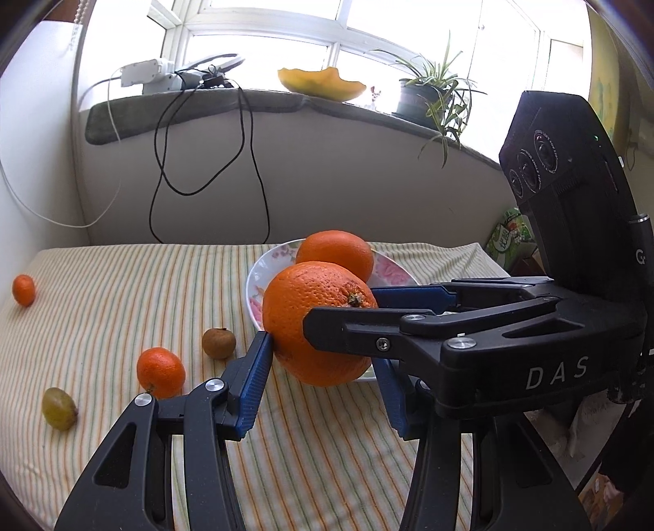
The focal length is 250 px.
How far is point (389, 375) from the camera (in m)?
0.084
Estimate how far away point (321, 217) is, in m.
0.532
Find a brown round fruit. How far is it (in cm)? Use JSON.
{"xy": [219, 342], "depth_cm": 17.2}
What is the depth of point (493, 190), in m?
0.607
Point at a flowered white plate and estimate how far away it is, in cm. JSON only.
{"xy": [387, 273], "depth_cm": 27.5}
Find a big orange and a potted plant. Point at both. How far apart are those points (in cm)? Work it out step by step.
Big orange: pixel (346, 249), depth ~ 22.5 cm
Potted plant: pixel (434, 98), depth ~ 37.8 cm
Offset in the image plane ~ 38.5 cm
Depth offset = 37.8 - 22.5 = 15.3 cm
Distance = sqrt(offset in the image plane**2 + depth offset**2) = sqrt(38.5**2 + 15.3**2) = 41.4 cm
